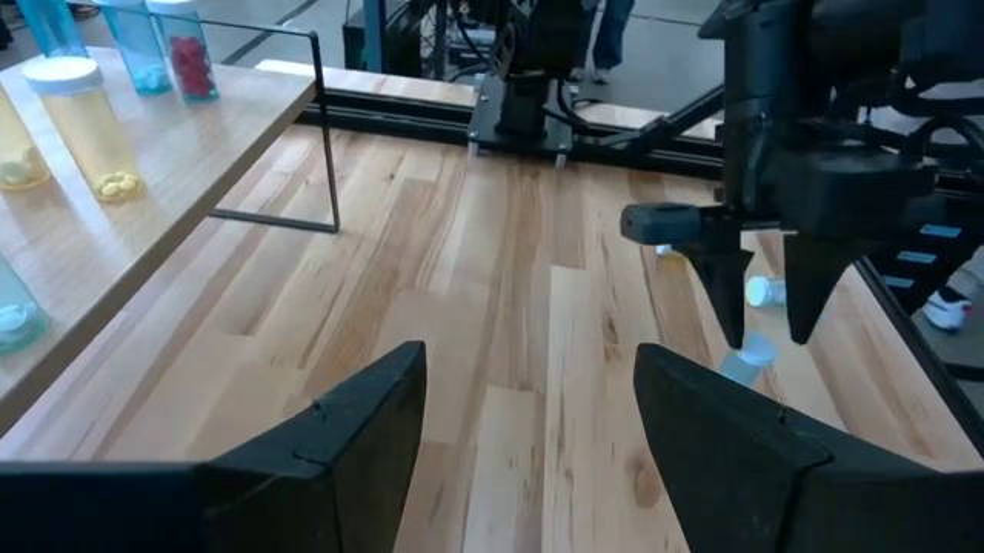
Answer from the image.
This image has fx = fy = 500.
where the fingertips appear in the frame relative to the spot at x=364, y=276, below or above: below
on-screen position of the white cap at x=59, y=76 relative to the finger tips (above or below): above
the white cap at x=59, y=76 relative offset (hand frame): left 19.4 centimetres / up 6.5 centimetres / forward 12.6 centimetres
